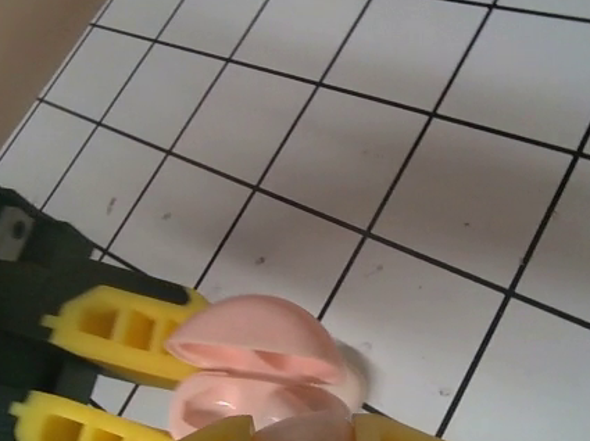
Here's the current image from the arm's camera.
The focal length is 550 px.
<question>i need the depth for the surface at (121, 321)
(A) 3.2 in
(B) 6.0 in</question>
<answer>(B)</answer>
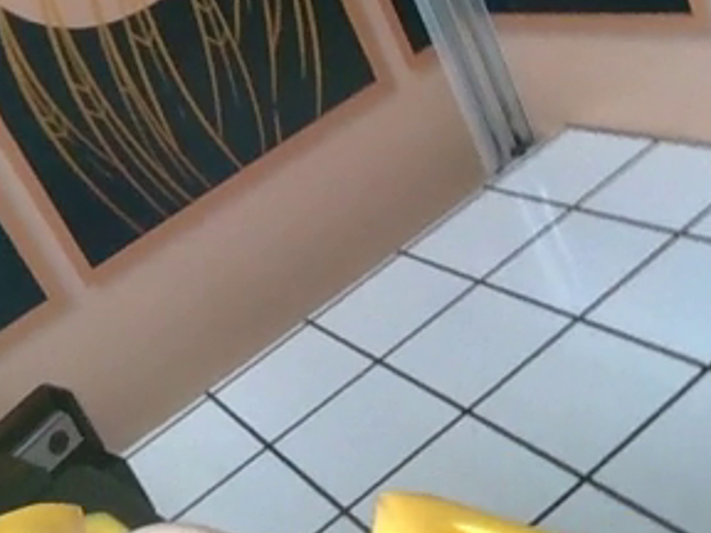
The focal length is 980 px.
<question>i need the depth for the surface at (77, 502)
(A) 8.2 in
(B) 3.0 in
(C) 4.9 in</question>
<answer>(A)</answer>
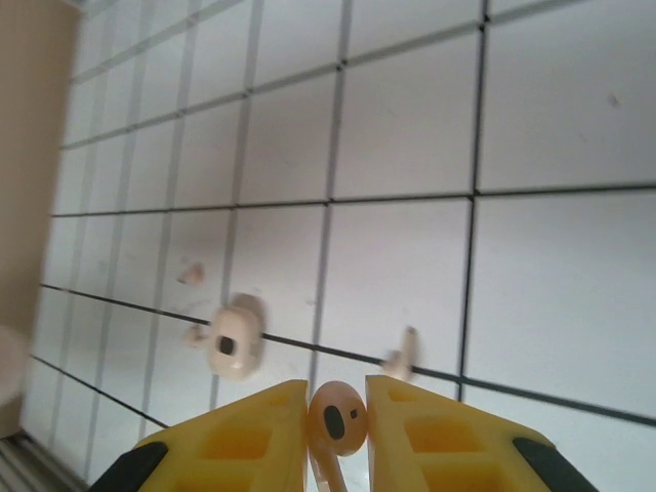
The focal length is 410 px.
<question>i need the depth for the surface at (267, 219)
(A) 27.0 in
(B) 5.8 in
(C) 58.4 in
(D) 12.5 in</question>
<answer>(D)</answer>
